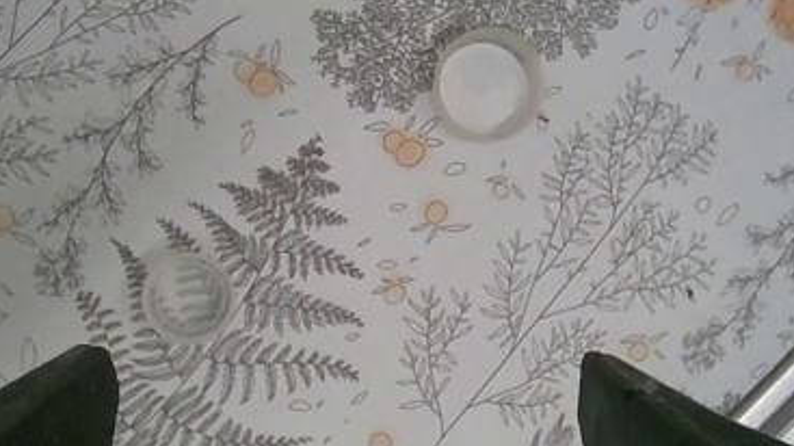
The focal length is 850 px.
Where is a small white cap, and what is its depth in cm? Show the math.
Position in the image: (485, 94)
Endpoints: (487, 27), (487, 139)
Span in the image = 139 - 27 = 112 px
True span ≈ 4.1 cm
Depth = focal length * true span / span in the image = 850 * 4.1 / 112 = 31.1 cm
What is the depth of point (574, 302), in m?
0.326
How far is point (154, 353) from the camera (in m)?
0.308
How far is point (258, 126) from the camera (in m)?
0.310
